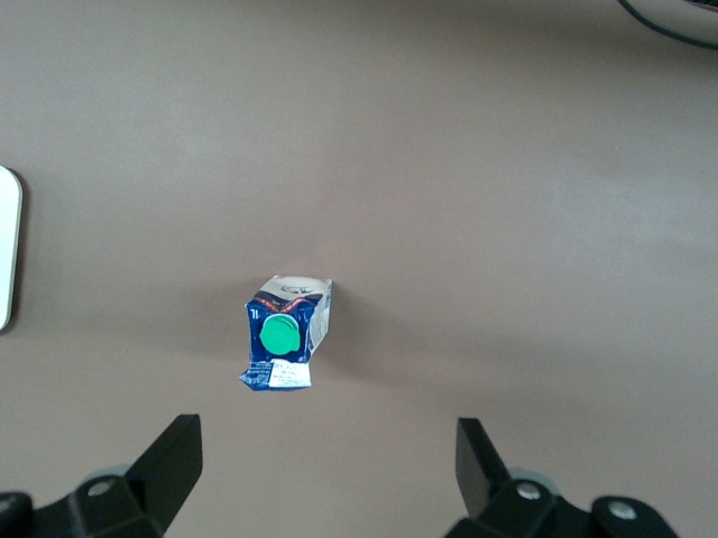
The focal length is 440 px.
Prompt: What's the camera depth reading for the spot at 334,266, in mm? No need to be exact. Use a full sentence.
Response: The distance from the camera to the spot at 334,266 is 555 millimeters.

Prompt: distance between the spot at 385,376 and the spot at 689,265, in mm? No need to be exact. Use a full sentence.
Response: distance from the spot at 385,376 to the spot at 689,265 is roughly 419 millimeters

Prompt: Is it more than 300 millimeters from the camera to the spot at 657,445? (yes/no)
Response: Yes

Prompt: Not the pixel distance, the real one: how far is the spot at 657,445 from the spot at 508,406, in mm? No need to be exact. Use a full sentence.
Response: In the real scene, the spot at 657,445 and the spot at 508,406 are separated by 213 millimeters, point to point.

